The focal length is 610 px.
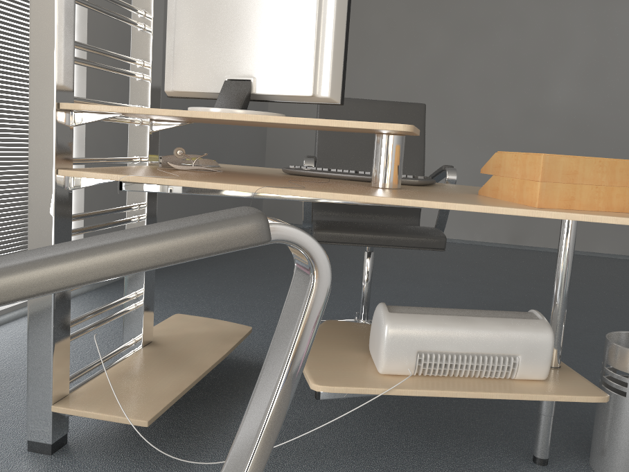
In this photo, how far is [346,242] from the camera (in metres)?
2.20

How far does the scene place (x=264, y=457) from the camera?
0.44m

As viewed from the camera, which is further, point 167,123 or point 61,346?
point 167,123

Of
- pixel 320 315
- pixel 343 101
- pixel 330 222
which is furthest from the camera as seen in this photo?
pixel 330 222

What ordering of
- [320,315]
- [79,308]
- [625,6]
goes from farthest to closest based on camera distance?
[625,6] → [79,308] → [320,315]

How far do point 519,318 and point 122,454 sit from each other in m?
1.08

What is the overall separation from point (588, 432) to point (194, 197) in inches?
127

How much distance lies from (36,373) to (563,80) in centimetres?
513

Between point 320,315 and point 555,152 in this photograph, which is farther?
point 555,152

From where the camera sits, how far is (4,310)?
2637 mm

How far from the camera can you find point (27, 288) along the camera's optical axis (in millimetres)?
358

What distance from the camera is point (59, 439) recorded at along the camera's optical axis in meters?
1.63

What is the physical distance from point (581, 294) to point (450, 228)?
2.01m

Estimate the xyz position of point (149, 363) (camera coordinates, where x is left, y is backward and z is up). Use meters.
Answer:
(0.50, -1.89, -0.39)

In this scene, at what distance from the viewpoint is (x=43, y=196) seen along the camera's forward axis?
4.93 feet

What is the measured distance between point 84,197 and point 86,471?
1.86 m

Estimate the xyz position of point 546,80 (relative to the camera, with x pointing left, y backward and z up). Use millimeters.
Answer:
(-2081, -5442, 1400)

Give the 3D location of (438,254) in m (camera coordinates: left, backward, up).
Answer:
(-1.02, -5.04, -0.15)

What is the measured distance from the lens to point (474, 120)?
5.62m

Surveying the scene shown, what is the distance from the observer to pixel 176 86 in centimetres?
163

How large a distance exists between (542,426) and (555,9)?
4706mm

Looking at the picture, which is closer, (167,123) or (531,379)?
(531,379)

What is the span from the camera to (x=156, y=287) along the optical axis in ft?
11.1
